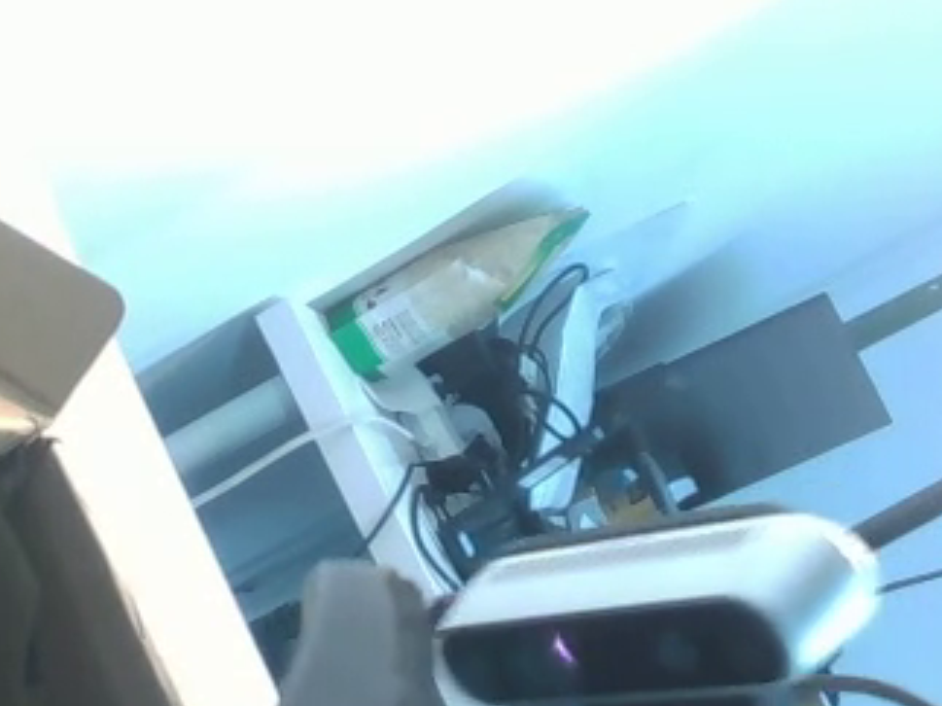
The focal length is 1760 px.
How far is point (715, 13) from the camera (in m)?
1.300
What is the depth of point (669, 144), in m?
1.535
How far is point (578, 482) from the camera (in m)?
1.930
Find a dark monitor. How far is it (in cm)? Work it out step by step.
Location: (774, 395)
Opposite edges: (646, 449), (857, 357)
Apparent span = sqrt((857 - 646)^2 + (449 - 357)^2) = 230 px
Physical span ≈ 27.1 cm
Depth = focal length * physical span / apparent span = 1760 * 27.1 / 230 = 207.4 cm
